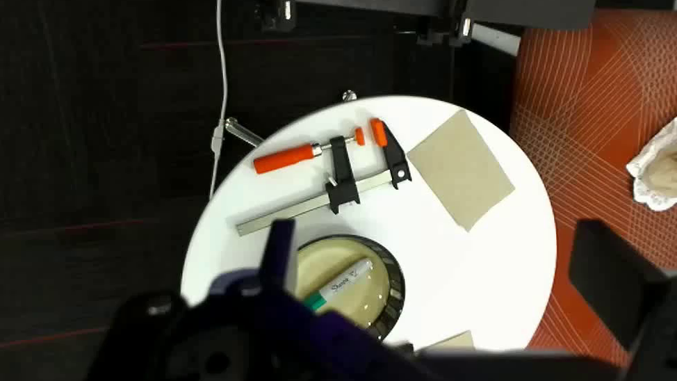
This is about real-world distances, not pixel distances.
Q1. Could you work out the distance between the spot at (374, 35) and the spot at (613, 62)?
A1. 2.1 feet

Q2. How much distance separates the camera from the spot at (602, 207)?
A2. 3.3 feet

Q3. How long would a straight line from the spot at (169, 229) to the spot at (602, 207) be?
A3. 3.5 feet

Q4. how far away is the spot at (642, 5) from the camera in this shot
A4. 4.9 feet

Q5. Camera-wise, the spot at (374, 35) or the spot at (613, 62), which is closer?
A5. The spot at (613, 62)

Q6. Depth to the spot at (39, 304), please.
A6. 4.6 feet

